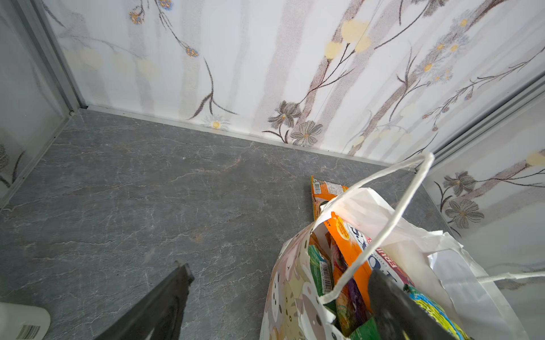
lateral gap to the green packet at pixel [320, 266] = Right by 2.3 in
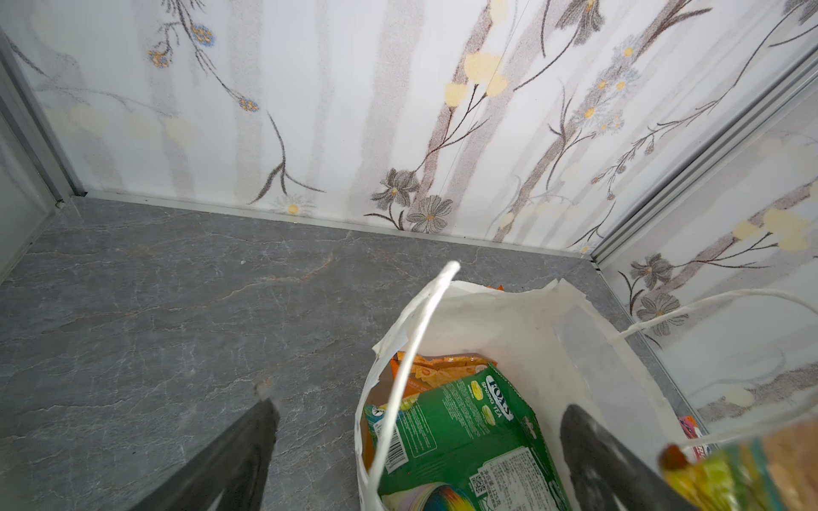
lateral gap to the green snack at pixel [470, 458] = Right by 1.7 in
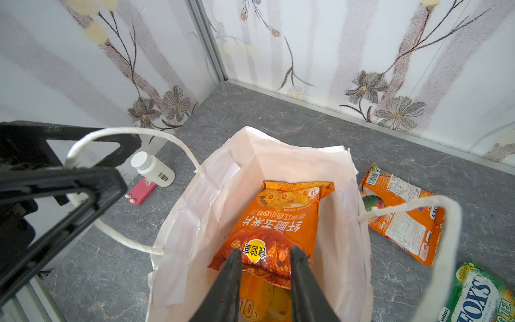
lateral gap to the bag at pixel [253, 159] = Left by 0.5 in
